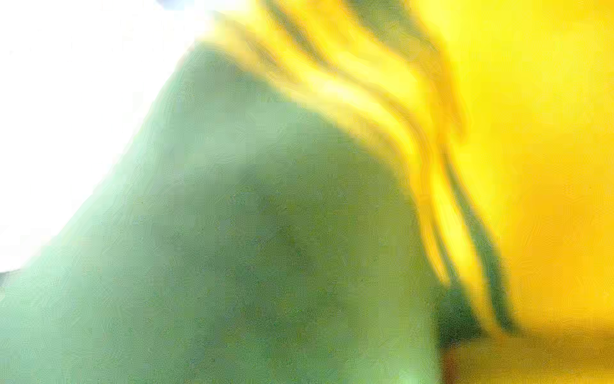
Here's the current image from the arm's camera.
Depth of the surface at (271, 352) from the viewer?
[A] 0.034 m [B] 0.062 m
B

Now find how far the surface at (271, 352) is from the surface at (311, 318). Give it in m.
0.014 m

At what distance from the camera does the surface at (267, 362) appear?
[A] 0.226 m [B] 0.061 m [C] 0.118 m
B

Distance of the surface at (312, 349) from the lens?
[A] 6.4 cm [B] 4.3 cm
A

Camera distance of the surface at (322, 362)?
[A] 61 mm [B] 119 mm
A

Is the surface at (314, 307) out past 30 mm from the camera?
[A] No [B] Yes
B

